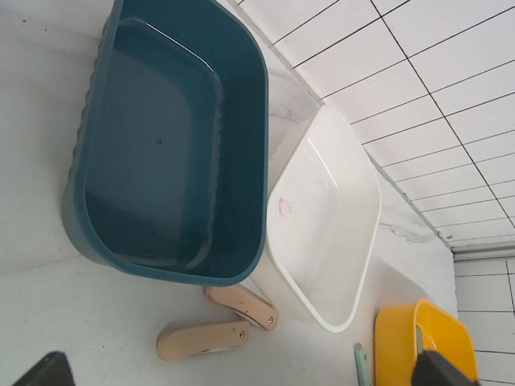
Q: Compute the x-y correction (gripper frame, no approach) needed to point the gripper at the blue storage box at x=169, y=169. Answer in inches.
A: It's 2.4 in to the left and 2.5 in down.
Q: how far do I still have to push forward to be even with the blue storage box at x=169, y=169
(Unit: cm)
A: Something like 23.4 cm.
